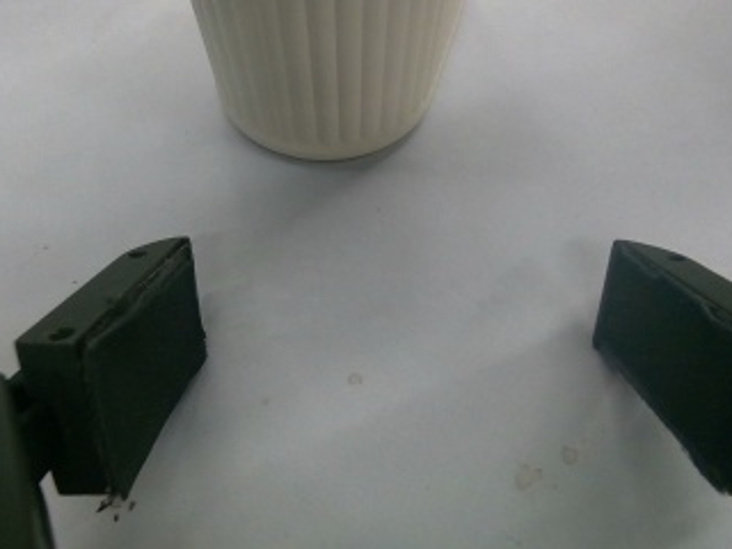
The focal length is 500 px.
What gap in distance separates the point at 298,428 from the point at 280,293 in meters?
0.029

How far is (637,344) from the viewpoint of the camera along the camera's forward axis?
0.082 m

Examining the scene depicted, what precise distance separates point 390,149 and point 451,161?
1.6 centimetres

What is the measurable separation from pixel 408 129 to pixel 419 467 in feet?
0.258

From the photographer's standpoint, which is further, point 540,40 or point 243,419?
point 540,40

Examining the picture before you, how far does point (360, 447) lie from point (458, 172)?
0.069 metres

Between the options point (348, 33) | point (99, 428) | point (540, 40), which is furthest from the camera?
point (540, 40)

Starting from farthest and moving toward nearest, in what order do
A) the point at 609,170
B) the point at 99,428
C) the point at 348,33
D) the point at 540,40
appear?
the point at 540,40 > the point at 609,170 > the point at 348,33 > the point at 99,428

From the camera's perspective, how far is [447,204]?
11.8 centimetres

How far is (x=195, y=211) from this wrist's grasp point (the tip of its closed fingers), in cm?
5.3

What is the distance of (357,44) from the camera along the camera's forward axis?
0.095 m

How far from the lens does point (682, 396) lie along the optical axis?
7.2 cm

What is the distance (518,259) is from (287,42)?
0.218ft

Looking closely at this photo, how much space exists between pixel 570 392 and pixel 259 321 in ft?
0.214

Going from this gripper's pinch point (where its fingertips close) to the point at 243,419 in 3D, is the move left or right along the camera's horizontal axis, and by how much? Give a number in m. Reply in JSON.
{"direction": "left", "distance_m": 0.034}

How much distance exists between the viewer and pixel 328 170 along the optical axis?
4.80 inches

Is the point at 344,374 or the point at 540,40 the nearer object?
the point at 344,374

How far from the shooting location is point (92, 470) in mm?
65

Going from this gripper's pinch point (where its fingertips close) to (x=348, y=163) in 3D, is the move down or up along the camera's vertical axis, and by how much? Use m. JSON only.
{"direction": "up", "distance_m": 0.029}

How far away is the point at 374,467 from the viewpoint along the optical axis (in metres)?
0.092

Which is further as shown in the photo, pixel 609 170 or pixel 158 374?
pixel 609 170

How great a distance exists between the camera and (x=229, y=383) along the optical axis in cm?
9.9

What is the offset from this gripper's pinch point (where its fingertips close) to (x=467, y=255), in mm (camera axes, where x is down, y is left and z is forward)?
(-6, -13, 1)

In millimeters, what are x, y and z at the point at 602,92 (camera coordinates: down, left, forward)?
(-50, -65, 135)

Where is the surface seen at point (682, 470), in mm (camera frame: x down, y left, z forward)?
(37, -60, 93)

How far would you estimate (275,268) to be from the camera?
4.33 inches

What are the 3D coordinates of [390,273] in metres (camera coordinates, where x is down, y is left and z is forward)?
(0.000, -0.005, 0.110)
